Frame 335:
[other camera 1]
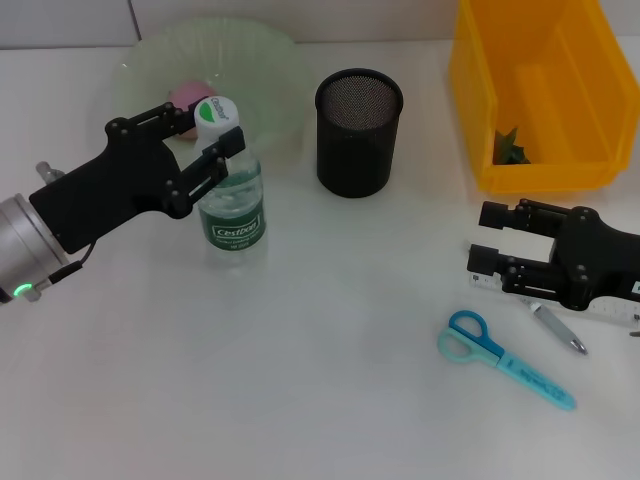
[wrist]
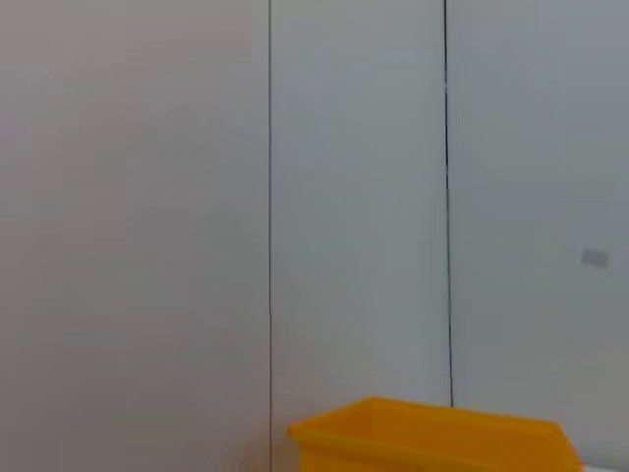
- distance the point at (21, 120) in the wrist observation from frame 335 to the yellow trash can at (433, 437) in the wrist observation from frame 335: 44 centimeters
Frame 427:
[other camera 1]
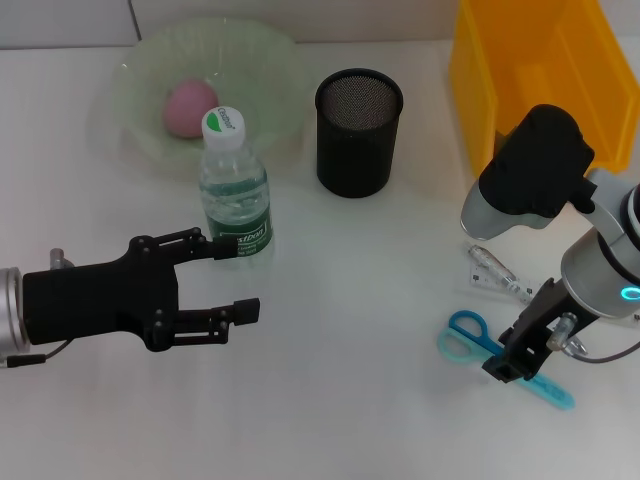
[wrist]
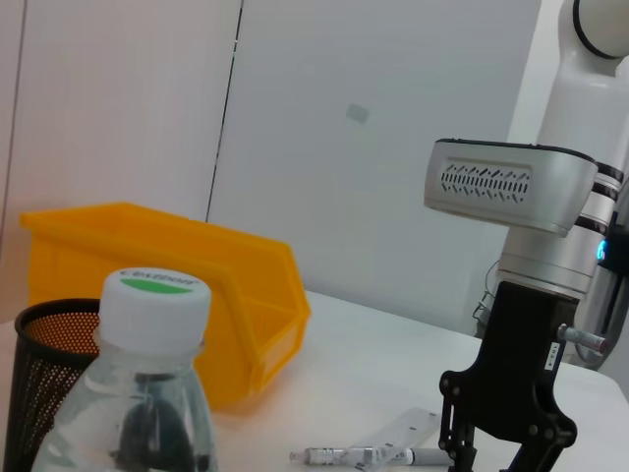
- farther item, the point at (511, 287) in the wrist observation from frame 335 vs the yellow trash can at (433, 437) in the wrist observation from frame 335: The point at (511, 287) in the wrist observation from frame 335
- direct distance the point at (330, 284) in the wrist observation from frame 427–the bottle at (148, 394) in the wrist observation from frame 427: 72 centimeters
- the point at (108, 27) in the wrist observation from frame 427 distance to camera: 60 centimeters
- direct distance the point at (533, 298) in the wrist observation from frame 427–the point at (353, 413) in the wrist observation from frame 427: 21 centimeters
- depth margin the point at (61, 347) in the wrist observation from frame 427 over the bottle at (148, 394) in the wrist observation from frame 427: 18 centimeters
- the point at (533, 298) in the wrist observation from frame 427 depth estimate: 37 centimeters
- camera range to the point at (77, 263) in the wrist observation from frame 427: 47 centimeters
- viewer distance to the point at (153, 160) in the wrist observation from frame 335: 47 centimeters
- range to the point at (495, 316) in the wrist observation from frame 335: 86 centimeters
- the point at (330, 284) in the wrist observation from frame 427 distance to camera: 89 centimeters
